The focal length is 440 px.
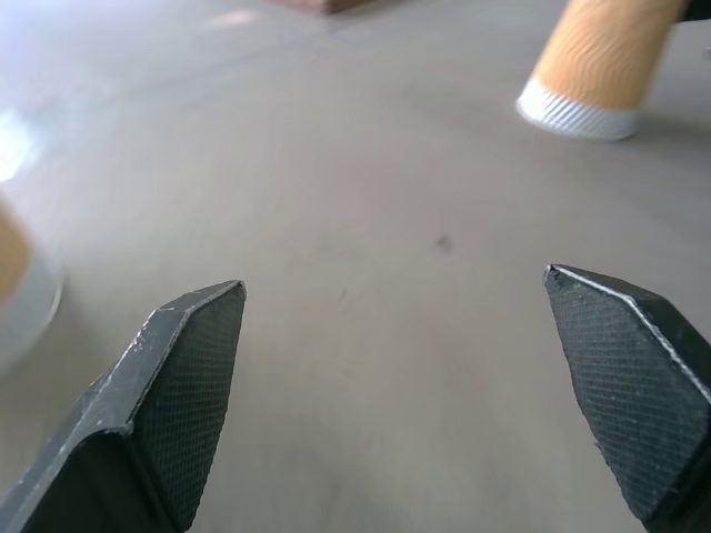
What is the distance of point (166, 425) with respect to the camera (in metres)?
0.064

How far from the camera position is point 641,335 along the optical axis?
2.73 inches

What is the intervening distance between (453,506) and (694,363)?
0.070 metres

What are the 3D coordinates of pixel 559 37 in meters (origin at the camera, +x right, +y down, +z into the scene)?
(0.118, -0.136, 0.253)

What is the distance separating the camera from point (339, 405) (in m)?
0.126

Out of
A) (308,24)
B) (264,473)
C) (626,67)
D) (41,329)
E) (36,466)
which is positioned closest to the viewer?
(36,466)

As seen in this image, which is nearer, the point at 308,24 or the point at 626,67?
the point at 626,67

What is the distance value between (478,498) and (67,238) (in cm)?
17.1

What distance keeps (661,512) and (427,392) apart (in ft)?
0.236

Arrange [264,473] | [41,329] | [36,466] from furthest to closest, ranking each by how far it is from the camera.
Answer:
[41,329] > [264,473] > [36,466]

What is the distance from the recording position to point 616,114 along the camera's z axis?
10.29 inches

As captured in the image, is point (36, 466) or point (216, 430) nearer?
point (36, 466)

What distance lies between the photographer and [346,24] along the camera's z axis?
0.384m

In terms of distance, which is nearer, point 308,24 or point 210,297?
point 210,297

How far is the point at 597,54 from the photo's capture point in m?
0.243

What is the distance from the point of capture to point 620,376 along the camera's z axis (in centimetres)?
7.5

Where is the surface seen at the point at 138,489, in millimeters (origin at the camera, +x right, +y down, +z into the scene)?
(-30, 30, 60)

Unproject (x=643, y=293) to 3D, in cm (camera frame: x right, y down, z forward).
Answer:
(5.0, 0.4, 7.6)

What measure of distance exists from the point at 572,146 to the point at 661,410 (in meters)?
0.221

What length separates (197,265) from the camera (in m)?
0.164

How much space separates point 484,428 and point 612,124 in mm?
225

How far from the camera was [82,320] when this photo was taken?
143mm
